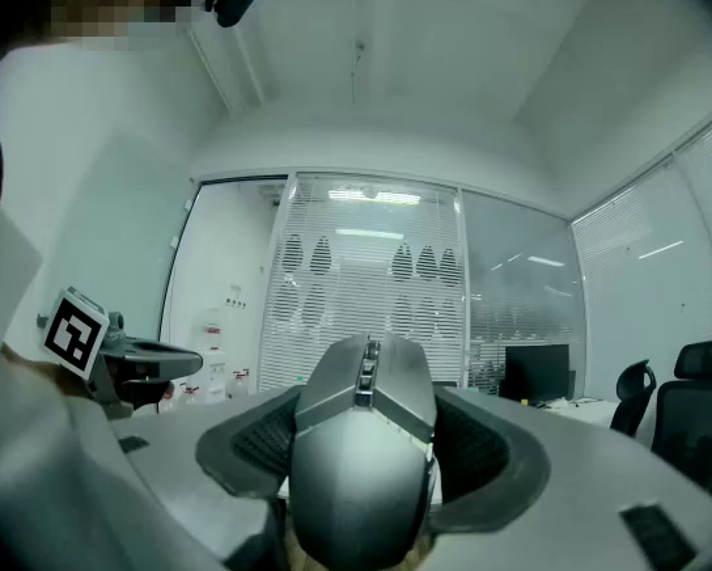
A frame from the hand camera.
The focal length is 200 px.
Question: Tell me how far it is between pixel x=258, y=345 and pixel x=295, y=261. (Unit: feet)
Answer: 1.8

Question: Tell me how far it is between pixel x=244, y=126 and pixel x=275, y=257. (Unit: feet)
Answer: 4.7

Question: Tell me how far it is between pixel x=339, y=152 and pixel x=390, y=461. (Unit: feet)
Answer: 5.4

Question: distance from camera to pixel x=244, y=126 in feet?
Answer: 4.7

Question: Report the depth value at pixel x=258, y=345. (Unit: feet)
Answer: 3.4

